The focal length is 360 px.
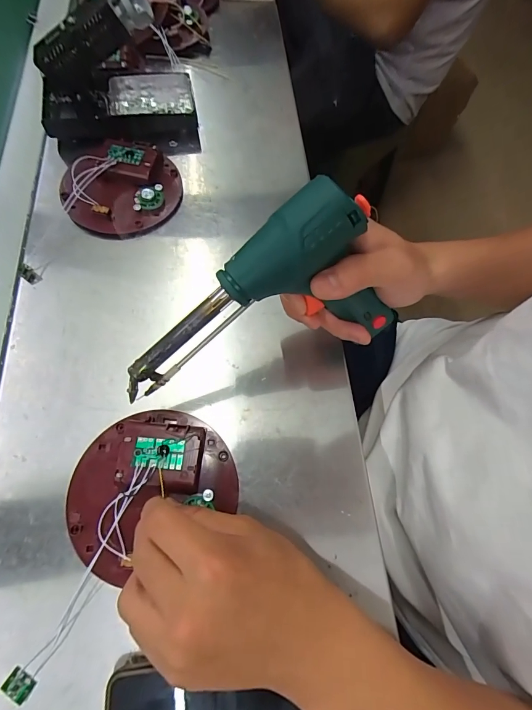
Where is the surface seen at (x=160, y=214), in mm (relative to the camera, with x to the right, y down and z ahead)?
(-109, -145, 368)

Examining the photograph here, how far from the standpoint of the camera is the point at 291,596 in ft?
0.64

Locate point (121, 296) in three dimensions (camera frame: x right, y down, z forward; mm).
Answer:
(-135, -56, 336)

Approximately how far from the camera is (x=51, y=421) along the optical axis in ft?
0.97

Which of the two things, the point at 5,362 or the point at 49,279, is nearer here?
the point at 5,362

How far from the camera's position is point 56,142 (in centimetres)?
40.2

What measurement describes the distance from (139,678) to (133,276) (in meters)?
0.30

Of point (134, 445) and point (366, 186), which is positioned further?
point (366, 186)

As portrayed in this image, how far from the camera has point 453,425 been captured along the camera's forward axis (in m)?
0.27

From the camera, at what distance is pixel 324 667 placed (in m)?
0.20

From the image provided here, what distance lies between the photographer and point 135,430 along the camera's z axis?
0.27 metres

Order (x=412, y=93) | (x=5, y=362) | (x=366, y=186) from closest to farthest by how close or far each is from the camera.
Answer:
(x=5, y=362) → (x=412, y=93) → (x=366, y=186)

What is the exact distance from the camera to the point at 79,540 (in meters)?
0.26

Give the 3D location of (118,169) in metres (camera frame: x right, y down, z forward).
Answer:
(-0.154, -0.195, 0.372)

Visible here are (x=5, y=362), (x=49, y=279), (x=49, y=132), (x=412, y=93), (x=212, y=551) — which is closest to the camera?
(x=212, y=551)

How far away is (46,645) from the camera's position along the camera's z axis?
0.24 m

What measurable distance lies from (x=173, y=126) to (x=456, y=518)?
47.3cm

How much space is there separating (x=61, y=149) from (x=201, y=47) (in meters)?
0.25

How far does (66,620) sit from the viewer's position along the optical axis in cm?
25.4

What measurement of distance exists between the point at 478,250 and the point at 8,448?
410mm

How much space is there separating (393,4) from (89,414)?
0.73m

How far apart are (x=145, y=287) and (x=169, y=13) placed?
400mm

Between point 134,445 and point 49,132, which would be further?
point 49,132
